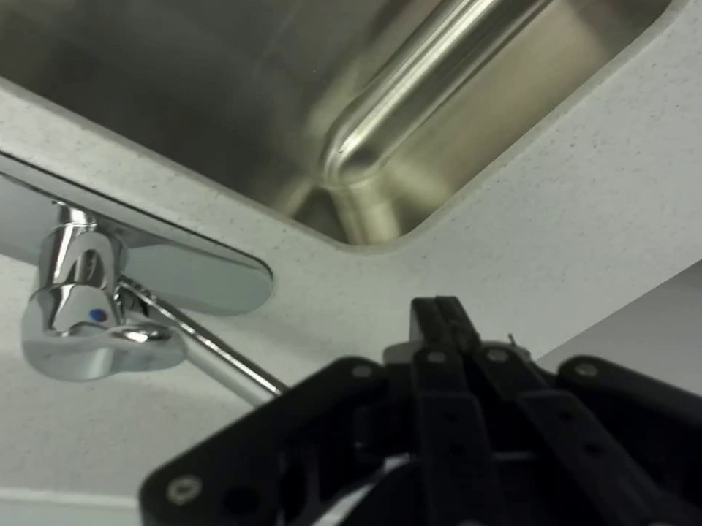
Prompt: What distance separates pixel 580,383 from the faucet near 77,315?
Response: approximately 21.2 cm

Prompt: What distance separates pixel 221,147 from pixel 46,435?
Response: approximately 24.4 cm

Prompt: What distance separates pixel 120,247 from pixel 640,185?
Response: approximately 35.8 cm

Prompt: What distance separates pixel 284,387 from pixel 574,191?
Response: approximately 24.7 cm

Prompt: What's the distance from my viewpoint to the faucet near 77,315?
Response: approximately 23.9 cm

